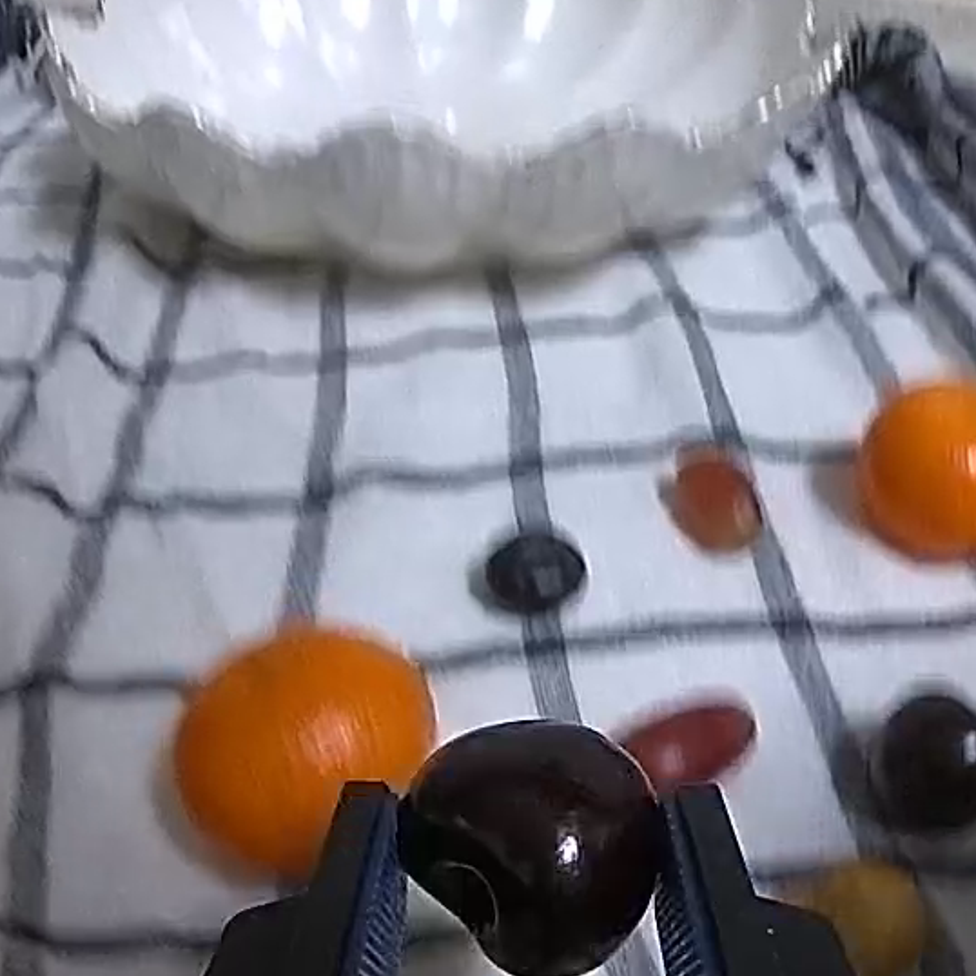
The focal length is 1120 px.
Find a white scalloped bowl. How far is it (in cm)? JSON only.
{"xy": [445, 97], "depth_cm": 44.7}
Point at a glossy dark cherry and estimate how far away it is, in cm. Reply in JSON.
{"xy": [525, 824], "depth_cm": 11.1}
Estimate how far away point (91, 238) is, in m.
0.361
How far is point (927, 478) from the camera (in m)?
0.243
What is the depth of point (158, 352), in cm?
30.9
